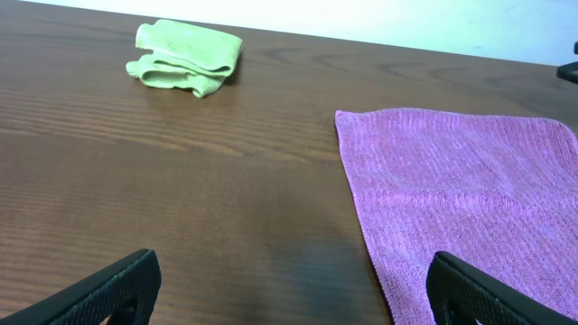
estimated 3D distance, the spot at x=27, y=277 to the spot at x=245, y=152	204 mm
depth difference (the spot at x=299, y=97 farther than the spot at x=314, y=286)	186 mm
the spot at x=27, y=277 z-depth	210 mm
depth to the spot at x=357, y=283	233 mm
